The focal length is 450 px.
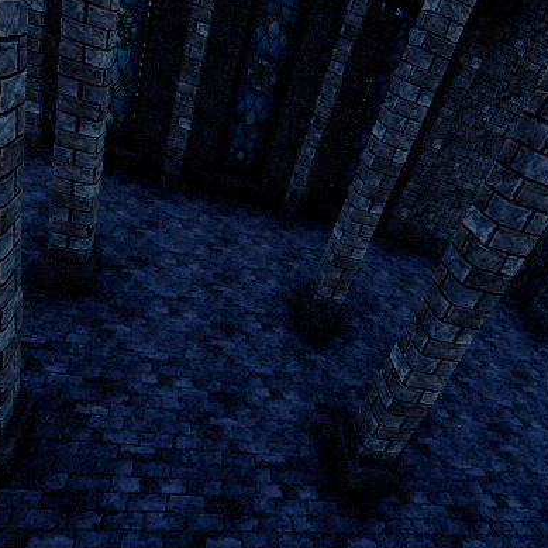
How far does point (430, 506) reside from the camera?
5.35m

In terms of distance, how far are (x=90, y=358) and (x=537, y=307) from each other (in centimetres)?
1019

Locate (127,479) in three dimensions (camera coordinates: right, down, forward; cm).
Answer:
(-147, 210, 470)

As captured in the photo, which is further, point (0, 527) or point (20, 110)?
point (0, 527)

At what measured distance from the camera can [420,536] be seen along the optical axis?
4970mm

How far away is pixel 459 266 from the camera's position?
3.88 m

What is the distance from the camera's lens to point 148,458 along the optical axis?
4959 mm

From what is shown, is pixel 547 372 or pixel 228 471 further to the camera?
pixel 547 372

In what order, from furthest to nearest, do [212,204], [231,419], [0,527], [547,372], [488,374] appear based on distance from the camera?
[212,204], [547,372], [488,374], [231,419], [0,527]

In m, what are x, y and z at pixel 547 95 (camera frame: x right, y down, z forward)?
(2.08, -1.36, 3.28)

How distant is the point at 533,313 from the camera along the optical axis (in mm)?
10867

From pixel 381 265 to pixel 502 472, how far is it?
5.88 m

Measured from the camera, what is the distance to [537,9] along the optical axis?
979cm

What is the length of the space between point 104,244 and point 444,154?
840 centimetres

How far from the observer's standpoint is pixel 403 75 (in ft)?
19.3

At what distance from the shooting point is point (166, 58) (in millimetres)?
10018

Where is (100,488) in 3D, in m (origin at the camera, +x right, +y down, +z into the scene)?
(-1.68, 2.11, 4.56)

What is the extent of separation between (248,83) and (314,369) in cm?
700

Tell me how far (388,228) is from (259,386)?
7.44m

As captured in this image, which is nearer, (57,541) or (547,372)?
(57,541)

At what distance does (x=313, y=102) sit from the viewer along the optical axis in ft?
35.1

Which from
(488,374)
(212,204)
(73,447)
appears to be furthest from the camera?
(212,204)

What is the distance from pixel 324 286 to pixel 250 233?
3545 millimetres
